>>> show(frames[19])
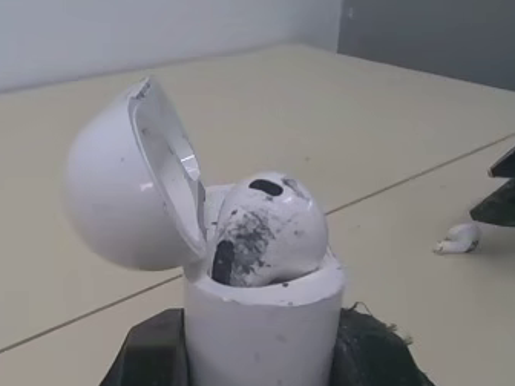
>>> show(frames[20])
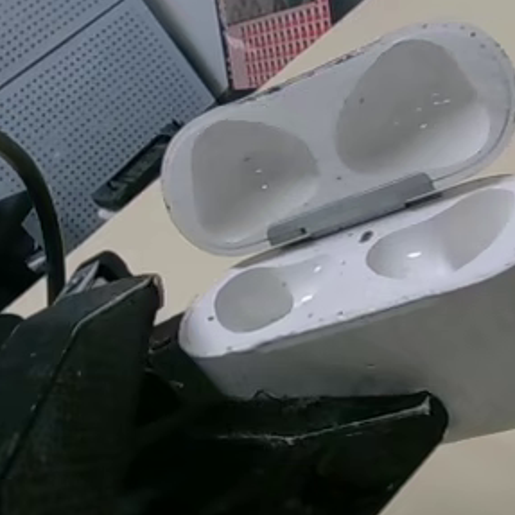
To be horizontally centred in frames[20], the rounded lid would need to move left.
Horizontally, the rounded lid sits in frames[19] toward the left.
